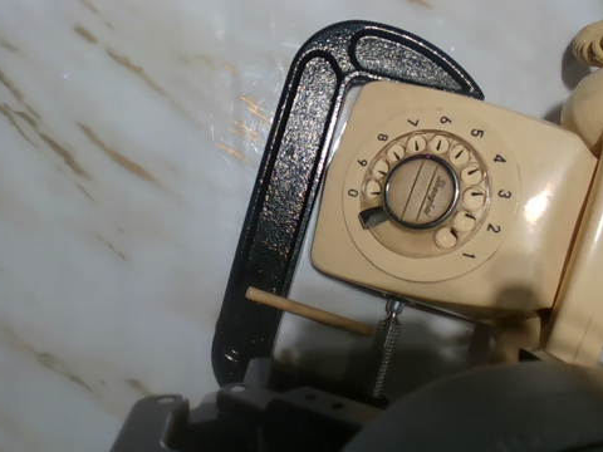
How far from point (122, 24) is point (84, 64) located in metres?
0.041

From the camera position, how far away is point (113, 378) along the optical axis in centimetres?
42.8

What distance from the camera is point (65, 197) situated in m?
0.425

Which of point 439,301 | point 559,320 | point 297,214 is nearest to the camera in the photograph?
point 559,320

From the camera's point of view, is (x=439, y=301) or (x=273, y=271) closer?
(x=439, y=301)

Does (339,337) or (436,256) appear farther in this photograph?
(339,337)

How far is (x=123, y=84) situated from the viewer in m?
0.423

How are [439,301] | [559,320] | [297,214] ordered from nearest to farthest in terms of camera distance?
[559,320] < [439,301] < [297,214]

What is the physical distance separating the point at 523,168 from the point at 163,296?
0.265 m

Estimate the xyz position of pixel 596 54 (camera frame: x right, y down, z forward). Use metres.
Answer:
(0.203, -0.118, 0.398)

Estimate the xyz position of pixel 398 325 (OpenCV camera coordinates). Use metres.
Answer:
(0.071, 0.072, 0.412)

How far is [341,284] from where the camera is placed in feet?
1.403

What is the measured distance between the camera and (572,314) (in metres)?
0.323

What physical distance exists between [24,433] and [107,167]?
0.692 feet

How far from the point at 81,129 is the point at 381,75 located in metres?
0.225

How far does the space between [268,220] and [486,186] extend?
0.157m

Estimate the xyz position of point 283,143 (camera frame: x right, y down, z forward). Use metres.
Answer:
(-0.013, -0.060, 0.415)

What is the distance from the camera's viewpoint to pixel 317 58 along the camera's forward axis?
0.414 m

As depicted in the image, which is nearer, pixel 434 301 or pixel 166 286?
pixel 434 301

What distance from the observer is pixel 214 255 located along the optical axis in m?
0.426

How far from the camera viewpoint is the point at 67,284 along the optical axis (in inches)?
16.77

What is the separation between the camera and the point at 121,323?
0.427 meters

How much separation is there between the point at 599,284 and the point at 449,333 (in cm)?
13.2
